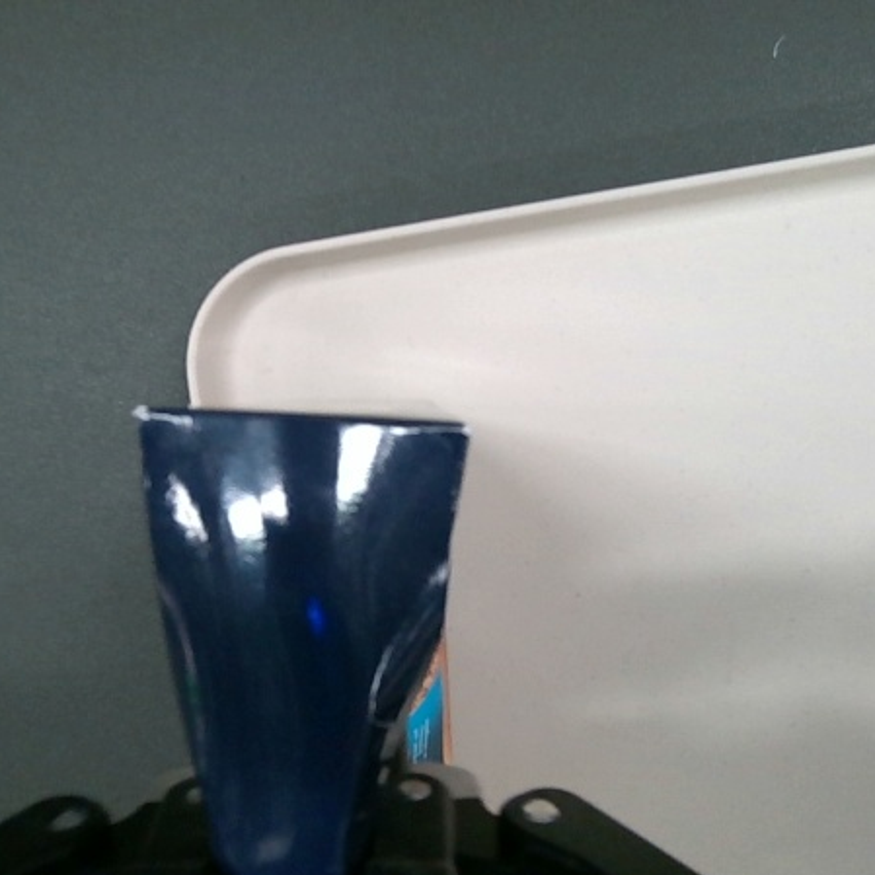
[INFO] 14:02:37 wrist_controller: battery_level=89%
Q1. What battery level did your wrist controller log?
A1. The logged battery level was 89%.

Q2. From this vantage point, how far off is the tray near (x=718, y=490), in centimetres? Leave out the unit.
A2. 19.0

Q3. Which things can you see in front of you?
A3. I can see a cream tray on a dark grey surface, a shiny dark blue packet-like object, a bit of something with blue and orange printing, and parts of my black gripper.

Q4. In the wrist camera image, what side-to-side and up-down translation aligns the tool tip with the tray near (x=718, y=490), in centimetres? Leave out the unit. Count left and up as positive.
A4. -9.9, 4.4

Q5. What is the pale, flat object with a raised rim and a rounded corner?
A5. It is a tray.

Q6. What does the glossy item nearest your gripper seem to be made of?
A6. Shiny plastic or foil

